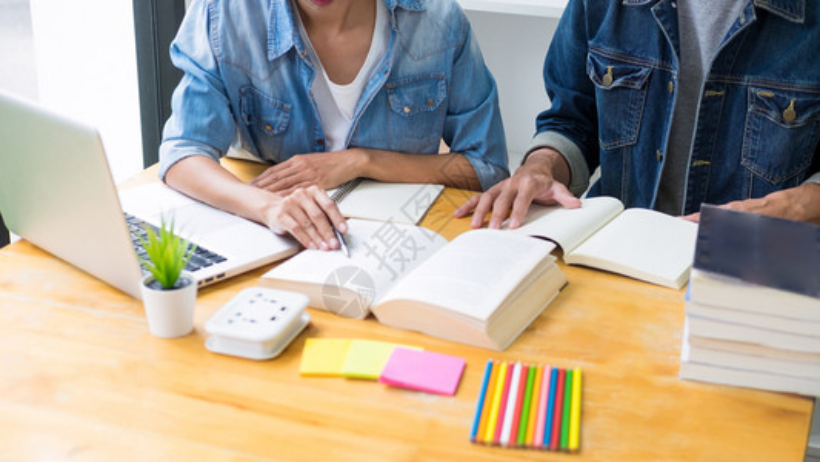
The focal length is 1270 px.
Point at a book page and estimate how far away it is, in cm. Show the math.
Location: (473, 273)
Endpoints: (376, 308), (554, 245)
Apparent span = sqrt((554 - 376)^2 + (308 - 245)^2) = 189 px
Real span: about 18.9 cm
Depth = focal length * real span / apparent span = 1270 * 18.9 / 189 = 127.0 cm
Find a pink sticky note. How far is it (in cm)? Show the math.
Location: (423, 371)
Endpoints: (385, 367), (460, 374)
Apparent span = sqrt((460 - 385)^2 + (374 - 367)^2) = 75 px
Real span: about 7.0 cm
Depth = focal length * real span / apparent span = 1270 * 7.0 / 75 = 118.5 cm
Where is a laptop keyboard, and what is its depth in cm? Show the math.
Location: (194, 261)
Endpoints: (128, 230), (220, 262)
Apparent span = sqrt((220 - 128)^2 + (262 - 230)^2) = 97 px
Real span: about 10.3 cm
Depth = focal length * real span / apparent span = 1270 * 10.3 / 97 = 134.9 cm
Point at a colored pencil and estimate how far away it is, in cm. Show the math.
Location: (482, 402)
Endpoints: (474, 441), (491, 359)
Apparent span = sqrt((491 - 474)^2 + (441 - 359)^2) = 84 px
Real span: about 7.3 cm
Depth = focal length * real span / apparent span = 1270 * 7.3 / 84 = 110.4 cm
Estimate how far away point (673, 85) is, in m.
1.64
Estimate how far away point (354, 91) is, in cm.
163.5
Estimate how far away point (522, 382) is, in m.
1.15
